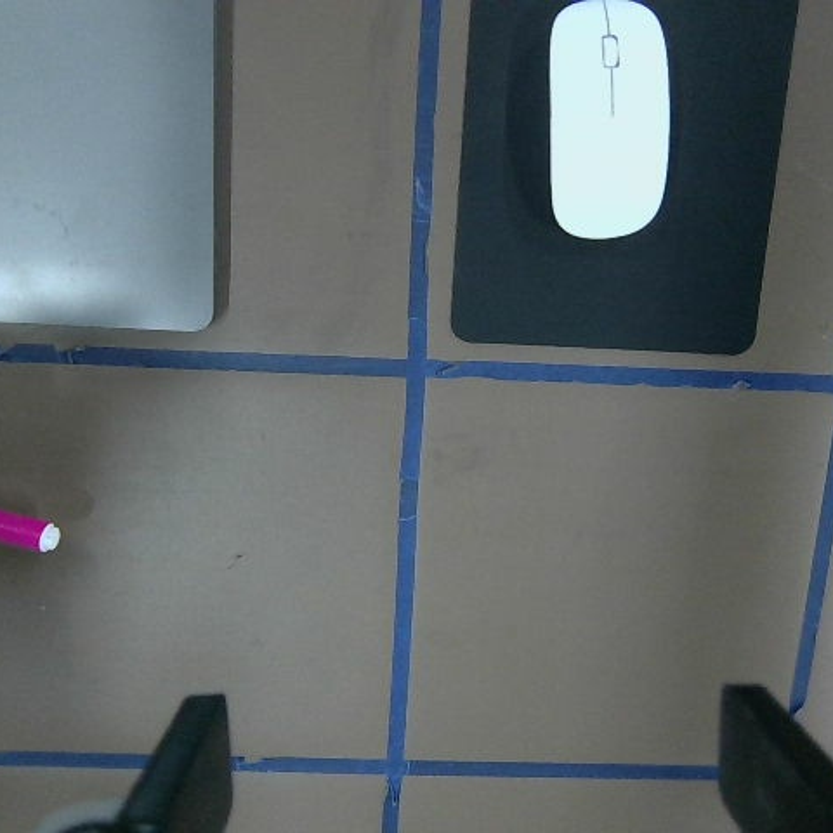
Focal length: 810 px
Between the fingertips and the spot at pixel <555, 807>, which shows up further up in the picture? the fingertips
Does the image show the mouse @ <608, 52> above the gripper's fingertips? yes
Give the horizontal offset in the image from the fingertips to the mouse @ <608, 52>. right by 3.2 inches
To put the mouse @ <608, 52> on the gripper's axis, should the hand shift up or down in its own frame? up
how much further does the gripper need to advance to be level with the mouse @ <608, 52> 9.7 inches
